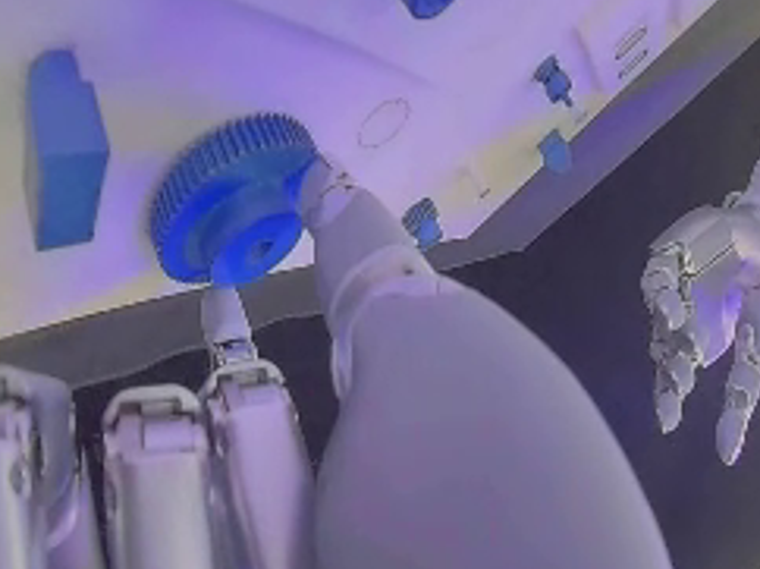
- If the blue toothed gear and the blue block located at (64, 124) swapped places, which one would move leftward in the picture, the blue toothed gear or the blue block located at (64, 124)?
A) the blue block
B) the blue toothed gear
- B
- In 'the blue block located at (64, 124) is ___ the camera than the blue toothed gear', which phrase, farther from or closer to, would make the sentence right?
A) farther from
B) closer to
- B
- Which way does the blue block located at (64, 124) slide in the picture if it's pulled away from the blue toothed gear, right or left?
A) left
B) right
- A
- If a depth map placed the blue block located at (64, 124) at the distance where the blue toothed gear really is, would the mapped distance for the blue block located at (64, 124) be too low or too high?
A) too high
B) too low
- A
